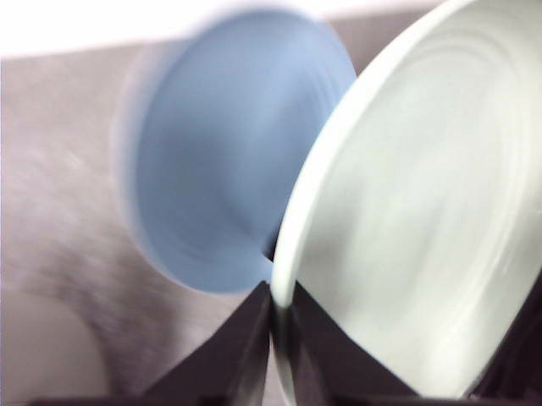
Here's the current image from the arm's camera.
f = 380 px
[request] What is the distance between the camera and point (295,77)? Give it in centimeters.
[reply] About 28.3 cm.
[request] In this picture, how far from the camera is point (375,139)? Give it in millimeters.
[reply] Its depth is about 134 mm.
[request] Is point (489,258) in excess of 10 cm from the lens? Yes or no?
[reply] Yes
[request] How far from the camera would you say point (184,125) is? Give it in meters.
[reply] 0.243 m.
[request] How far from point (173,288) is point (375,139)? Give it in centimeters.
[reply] Looks like 30.9 cm.
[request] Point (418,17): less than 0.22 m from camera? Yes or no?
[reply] No
